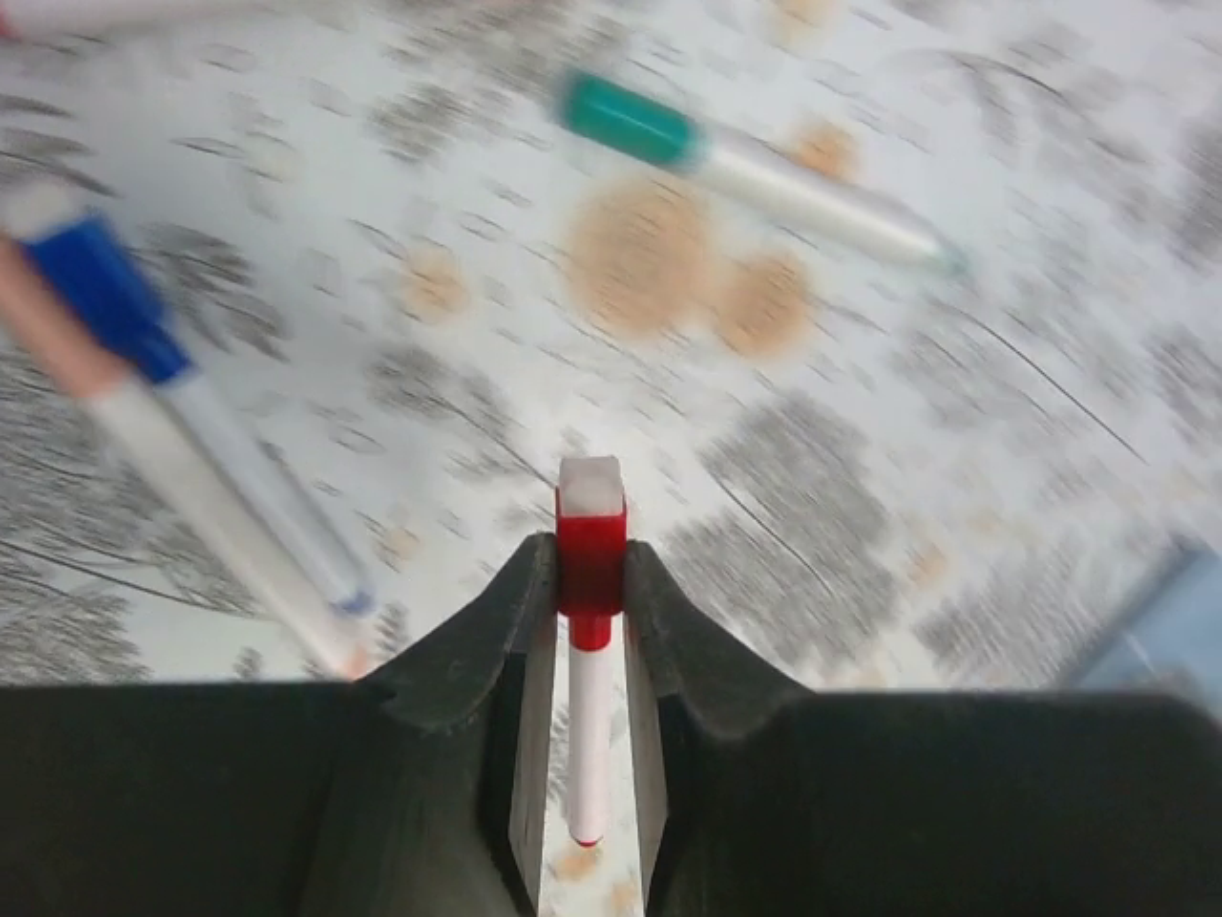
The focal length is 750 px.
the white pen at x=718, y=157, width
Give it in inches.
0.5 inches.
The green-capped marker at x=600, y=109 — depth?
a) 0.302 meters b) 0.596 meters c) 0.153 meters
c
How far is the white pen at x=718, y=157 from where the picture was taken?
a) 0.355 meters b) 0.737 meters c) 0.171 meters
c
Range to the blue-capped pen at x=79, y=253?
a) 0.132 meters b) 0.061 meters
a
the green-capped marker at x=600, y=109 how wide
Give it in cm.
1.2 centimeters.
